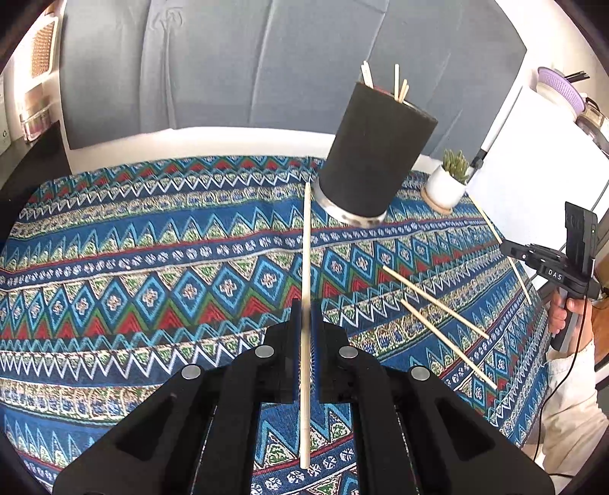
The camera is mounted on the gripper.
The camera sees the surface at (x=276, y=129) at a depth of 42 cm.
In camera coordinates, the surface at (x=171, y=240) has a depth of 21 cm.
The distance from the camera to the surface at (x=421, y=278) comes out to 27 cm.
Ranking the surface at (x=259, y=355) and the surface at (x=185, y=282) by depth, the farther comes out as the surface at (x=185, y=282).
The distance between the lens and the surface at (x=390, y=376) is 6 cm.
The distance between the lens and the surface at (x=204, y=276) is 20 cm.
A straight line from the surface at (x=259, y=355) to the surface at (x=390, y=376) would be 4 cm long.
